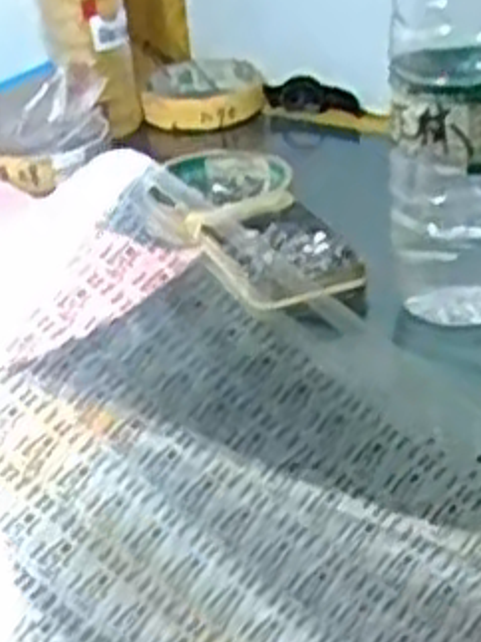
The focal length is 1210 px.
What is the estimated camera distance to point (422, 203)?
558mm

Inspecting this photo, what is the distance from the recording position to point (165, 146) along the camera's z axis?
0.865 m

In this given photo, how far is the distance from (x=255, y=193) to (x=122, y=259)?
332mm

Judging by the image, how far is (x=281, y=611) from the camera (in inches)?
13.32

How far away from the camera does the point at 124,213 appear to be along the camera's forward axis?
0.408 meters

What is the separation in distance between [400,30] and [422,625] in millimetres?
286

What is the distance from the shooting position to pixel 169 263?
1.327ft

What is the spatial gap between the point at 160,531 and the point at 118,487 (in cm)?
2.0

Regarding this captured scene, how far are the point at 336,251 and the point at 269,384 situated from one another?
24.9cm

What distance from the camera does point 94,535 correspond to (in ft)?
1.156

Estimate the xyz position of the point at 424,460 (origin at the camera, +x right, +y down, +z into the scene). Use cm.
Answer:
(5.7, 4.3, 37.1)

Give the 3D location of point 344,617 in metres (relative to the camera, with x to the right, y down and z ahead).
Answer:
(0.030, 0.085, 0.340)

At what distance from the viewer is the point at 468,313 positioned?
57.9cm

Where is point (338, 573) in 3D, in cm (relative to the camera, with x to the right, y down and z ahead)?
(2.9, 7.4, 34.9)

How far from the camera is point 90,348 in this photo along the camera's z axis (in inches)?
15.34

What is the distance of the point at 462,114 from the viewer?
51.5 cm

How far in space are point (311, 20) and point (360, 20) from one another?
0.199 feet

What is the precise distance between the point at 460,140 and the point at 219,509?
230mm
